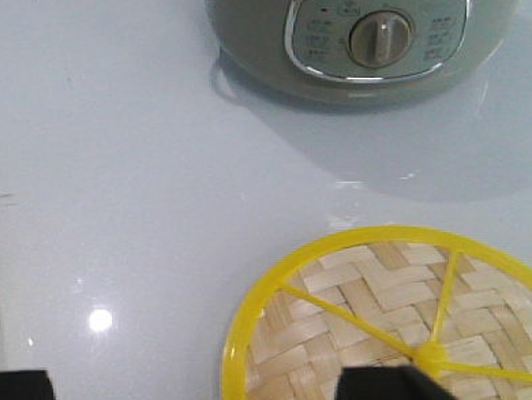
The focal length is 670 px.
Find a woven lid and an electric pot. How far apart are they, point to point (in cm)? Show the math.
Woven lid: pixel (433, 301), depth ≈ 39.1 cm
Electric pot: pixel (366, 15), depth ≈ 43.9 cm
Difference in the image plane ≈ 18.3 cm
Depth difference = 43.9 - 39.1 = 4.8 cm
Distance = √(difference in the image plane² + depth difference²) = √(18.3² + 4.8²) = 18.9 cm
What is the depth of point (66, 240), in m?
0.474
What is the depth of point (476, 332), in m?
0.375
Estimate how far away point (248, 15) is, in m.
0.489
